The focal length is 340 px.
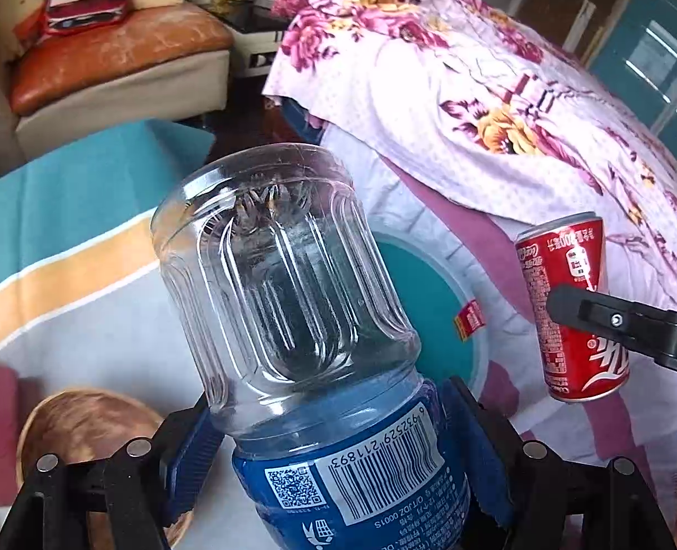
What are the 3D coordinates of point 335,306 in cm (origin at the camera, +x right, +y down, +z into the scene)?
(-0.1, 0.8, 8.2)

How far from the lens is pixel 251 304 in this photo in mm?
79

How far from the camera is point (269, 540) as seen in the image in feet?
0.47

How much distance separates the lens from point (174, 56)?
0.69m

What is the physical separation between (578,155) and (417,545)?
43.8 centimetres

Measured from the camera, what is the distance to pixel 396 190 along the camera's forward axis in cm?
48.5

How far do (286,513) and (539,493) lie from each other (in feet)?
0.20

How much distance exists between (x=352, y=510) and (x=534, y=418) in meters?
0.40

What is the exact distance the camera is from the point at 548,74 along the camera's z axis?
1.798 ft

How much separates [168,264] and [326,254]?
45 mm

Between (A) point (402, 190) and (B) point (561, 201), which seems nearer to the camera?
(B) point (561, 201)

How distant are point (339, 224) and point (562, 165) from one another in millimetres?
336

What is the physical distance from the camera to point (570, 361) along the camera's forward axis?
139mm

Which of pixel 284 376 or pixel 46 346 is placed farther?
pixel 46 346

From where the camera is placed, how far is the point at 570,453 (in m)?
0.35

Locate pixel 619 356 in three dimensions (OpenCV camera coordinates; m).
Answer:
(0.143, 0.039, 0.126)

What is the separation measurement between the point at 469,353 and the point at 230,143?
1.06m

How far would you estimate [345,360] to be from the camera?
7.9 cm

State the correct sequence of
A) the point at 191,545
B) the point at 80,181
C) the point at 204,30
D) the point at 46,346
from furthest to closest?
the point at 204,30 > the point at 80,181 > the point at 46,346 > the point at 191,545

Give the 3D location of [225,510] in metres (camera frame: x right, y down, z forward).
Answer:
(-0.063, 0.129, 0.147)

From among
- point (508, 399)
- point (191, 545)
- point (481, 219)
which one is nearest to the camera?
point (191, 545)

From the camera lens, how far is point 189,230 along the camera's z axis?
8.3 cm

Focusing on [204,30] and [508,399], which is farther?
[204,30]
